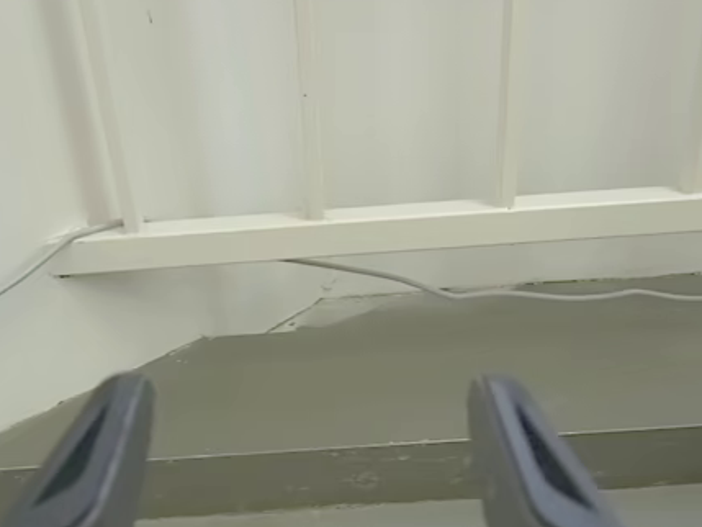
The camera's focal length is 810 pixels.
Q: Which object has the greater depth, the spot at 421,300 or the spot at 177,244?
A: the spot at 421,300
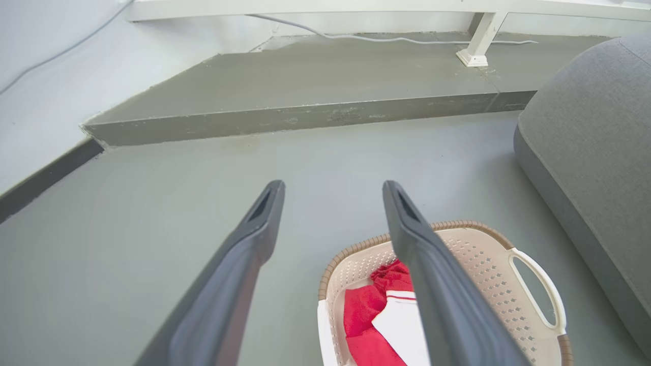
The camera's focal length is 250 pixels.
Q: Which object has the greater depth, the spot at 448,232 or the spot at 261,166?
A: the spot at 261,166
